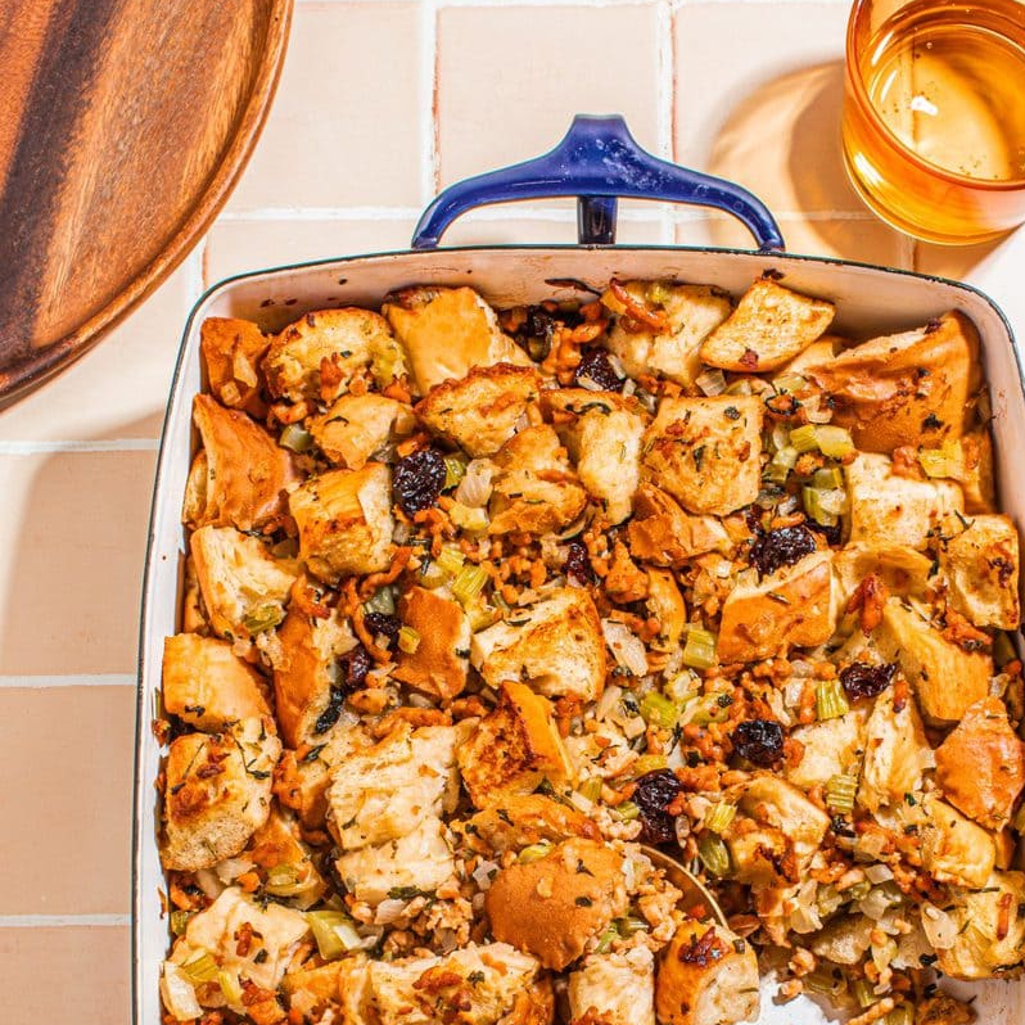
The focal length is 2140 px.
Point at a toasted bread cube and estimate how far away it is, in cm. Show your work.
Location: (906, 387)
Opposite edges: (832, 412), (976, 361)
Span in pixels = sqrt((976 - 832)^2 + (412 - 361)^2) = 153 px
Real span: about 4.2 cm
Depth = focal length * real span / span in pixels = 2140 * 4.2 / 153 = 58.7 cm
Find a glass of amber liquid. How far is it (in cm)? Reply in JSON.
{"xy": [980, 75], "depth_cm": 64.8}
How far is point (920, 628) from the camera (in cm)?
58.5
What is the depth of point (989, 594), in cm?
58.4
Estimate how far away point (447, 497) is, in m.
0.60
